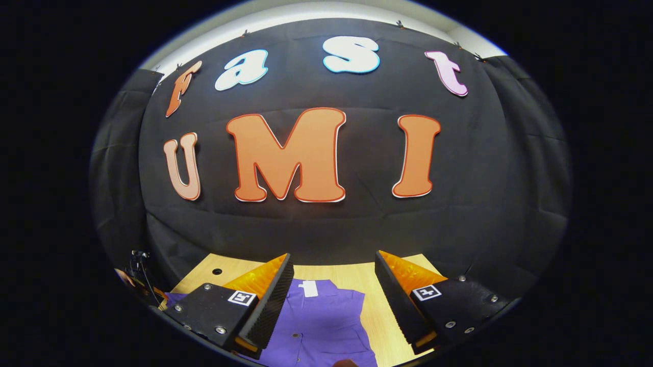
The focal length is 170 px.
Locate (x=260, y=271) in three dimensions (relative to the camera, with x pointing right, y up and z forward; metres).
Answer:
(-0.054, -0.076, 0.107)

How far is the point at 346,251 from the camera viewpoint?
605 millimetres

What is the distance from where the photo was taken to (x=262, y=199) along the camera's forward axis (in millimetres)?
503

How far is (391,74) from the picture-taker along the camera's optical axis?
1.222 ft

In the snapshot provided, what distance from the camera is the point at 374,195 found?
20.13 inches

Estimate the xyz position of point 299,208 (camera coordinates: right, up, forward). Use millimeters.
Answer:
(-93, -77, 521)

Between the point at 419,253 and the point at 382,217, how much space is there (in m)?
0.354

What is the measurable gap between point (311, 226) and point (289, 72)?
1.954 feet

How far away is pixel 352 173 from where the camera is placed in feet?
1.582

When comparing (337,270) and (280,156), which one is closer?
(280,156)

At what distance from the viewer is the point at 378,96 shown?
40.1 centimetres

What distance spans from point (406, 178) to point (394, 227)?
21.6cm

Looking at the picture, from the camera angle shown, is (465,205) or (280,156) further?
(465,205)

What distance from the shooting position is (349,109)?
0.417m

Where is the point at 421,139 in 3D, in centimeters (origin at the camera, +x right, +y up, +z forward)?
(30.4, 17.7, 44.5)

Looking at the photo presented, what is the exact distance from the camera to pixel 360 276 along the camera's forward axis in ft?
1.881

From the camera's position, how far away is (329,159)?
462 millimetres

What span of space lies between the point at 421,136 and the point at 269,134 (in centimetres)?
47.2

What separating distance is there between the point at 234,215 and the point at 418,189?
0.673 meters

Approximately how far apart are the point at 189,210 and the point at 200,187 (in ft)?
0.526

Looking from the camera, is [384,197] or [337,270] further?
[337,270]
